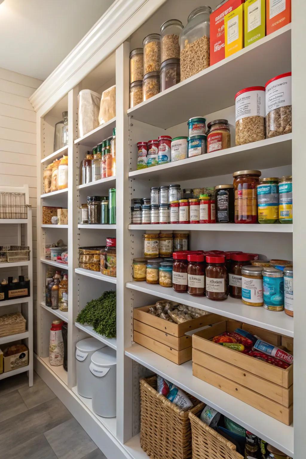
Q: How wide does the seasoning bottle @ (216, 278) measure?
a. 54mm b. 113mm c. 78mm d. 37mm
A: c
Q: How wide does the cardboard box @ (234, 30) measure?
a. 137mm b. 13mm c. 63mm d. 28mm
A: c
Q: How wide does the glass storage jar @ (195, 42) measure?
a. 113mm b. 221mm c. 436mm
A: a
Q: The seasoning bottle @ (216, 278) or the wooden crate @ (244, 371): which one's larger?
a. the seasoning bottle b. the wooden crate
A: b
